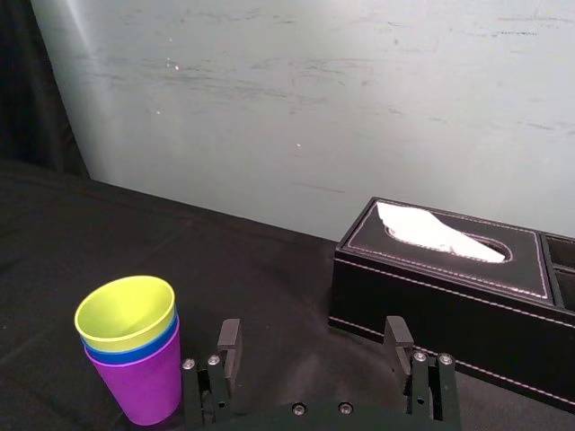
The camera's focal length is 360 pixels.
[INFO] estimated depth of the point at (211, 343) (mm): 345
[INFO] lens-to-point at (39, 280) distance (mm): 425
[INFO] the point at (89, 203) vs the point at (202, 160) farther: point at (202, 160)
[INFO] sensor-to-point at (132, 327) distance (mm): 280
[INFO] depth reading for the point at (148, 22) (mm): 803
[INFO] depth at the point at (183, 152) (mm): 922
